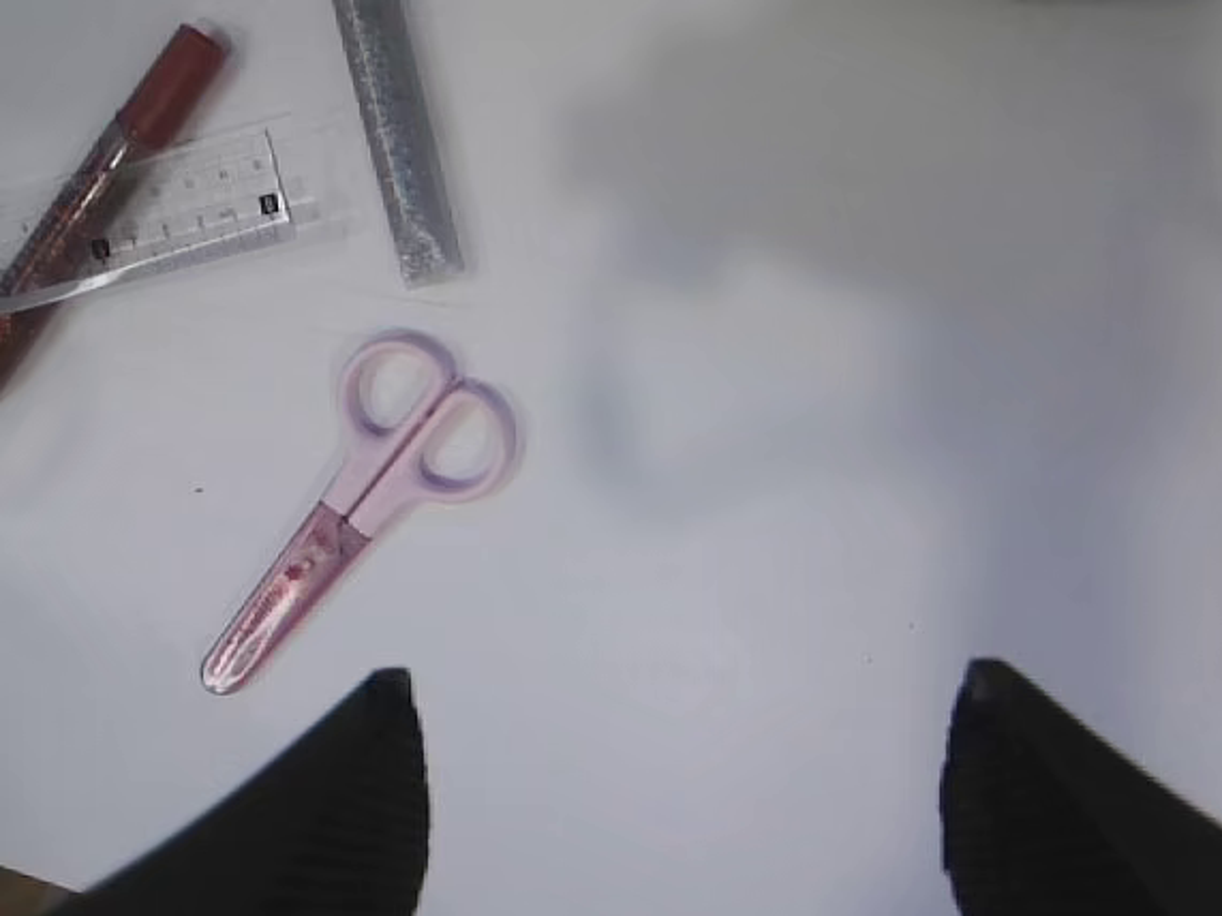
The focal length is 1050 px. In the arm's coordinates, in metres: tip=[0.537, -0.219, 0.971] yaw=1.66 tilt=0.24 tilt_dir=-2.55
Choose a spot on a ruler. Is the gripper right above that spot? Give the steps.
Ruler: pixel (210, 202)
Going straight down, the gripper lands at: (742, 428)
Error right in the picture ≈ -0.143 m
Error up in the picture ≈ 0.061 m
Picture right, in the arm's axes = (cos(yaw), sin(yaw)) = (cos(1.66), sin(1.66)) = (-0.089, 0.996)
Picture up, in the arm's axes = (-sin(yaw), cos(yaw)) = (-0.996, -0.089)
Move = error right × picture right + error up × picture up = -0.143 × (-0.089, 0.996) + 0.061 × (-0.996, -0.089) = (-0.048, -0.148) m
New position = tip + move = (0.537, -0.219) + (-0.048, -0.148) = (0.489, -0.367) m
Distance to move = √((-0.048)² + (-0.148)²) = 0.156 m
Lined up (within 0.02 m)? 0.156 ≥ 0.02, so no
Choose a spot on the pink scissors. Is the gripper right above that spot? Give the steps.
Pink scissors: pixel (388, 476)
Going straight down, the gripper lands at: (742, 428)
Error right in the picture ≈ -0.100 m
Error up in the picture ≈ -0.015 m
Picture right, in the arm's axes = (cos(yaw), sin(yaw)) = (cos(1.66), sin(1.66)) = (-0.089, 0.996)
Picture up, in the arm's axes = (-sin(yaw), cos(yaw)) = (-0.996, -0.089)
Move = error right × picture right + error up × picture up = -0.100 × (-0.089, 0.996) + (-0.015) × (-0.996, -0.089) = (0.024, -0.098) m
New position = tip + move = (0.537, -0.219) + (0.024, -0.098) = (0.561, -0.317) m
Distance to move = √(0.024² + (-0.098)²) = 0.101 m
Lined up (within 0.02 m)? 0.101 ≥ 0.02, so no
